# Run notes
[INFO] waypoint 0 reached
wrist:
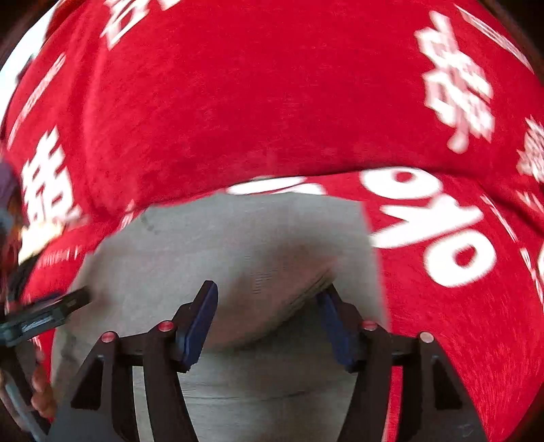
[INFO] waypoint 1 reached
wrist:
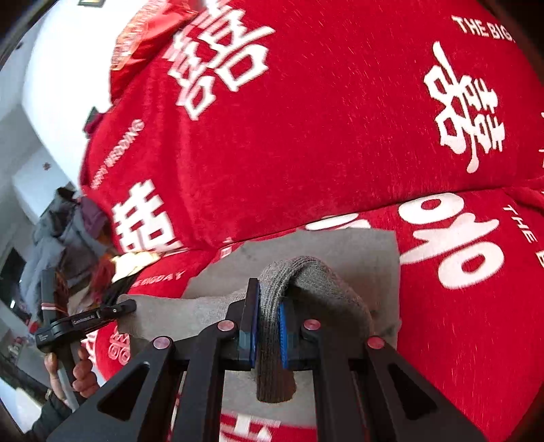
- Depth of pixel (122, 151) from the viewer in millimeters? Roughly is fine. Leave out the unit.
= 508
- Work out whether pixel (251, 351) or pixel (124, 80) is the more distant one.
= pixel (124, 80)
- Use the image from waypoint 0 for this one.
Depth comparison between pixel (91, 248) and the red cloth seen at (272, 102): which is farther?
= pixel (91, 248)
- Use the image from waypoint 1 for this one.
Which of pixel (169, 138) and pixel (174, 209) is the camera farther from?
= pixel (174, 209)
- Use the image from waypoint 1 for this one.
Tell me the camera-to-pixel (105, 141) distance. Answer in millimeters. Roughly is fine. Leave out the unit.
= 505
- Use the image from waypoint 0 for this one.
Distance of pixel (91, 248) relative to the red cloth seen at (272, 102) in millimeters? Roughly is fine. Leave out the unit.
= 436
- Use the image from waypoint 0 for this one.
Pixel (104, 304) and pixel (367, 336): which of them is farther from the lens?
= pixel (104, 304)
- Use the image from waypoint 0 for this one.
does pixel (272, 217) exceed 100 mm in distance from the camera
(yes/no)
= yes
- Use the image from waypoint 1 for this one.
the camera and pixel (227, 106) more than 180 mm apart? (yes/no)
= yes
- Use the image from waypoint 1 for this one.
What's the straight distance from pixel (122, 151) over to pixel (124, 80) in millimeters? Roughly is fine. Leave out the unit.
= 233
